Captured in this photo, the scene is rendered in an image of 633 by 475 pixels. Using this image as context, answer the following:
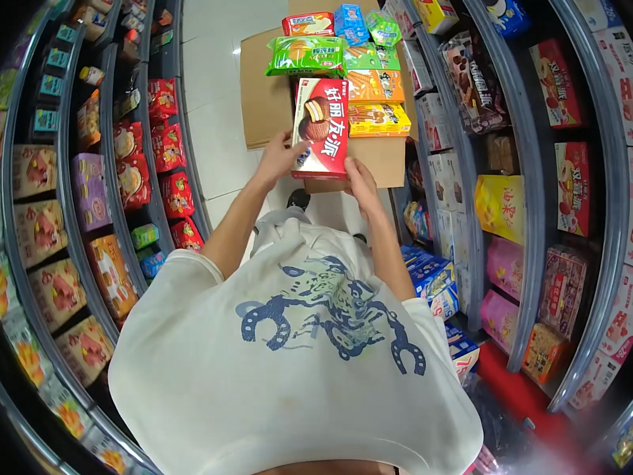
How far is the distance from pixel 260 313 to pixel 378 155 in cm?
54.8

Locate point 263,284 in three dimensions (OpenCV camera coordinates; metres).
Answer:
(-0.069, 0.060, 0.305)

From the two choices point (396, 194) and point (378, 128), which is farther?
point (396, 194)

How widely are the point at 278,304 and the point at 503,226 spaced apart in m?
0.67

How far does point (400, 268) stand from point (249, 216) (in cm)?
28.8

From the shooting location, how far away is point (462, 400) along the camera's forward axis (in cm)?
19.5

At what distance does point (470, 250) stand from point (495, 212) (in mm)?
225

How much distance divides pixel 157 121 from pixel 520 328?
1.91 meters

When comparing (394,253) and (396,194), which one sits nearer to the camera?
(394,253)

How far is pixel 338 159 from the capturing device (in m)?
0.48

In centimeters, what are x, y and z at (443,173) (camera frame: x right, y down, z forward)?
(49.4, -25.2, 84.0)

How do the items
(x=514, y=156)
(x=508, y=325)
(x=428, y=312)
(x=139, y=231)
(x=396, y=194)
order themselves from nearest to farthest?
1. (x=428, y=312)
2. (x=514, y=156)
3. (x=508, y=325)
4. (x=139, y=231)
5. (x=396, y=194)

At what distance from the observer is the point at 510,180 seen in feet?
1.61

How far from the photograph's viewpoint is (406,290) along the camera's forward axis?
41.8cm

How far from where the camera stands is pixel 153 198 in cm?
94.0

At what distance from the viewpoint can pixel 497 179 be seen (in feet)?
1.78

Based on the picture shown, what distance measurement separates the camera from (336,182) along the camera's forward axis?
1.969 ft

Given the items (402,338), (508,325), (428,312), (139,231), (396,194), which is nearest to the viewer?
(402,338)

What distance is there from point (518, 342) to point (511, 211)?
412 mm

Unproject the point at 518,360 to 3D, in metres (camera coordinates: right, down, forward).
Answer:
(0.653, 0.411, 0.514)

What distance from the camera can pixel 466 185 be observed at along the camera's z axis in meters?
0.67

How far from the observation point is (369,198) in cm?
44.4

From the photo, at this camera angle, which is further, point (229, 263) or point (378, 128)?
point (378, 128)
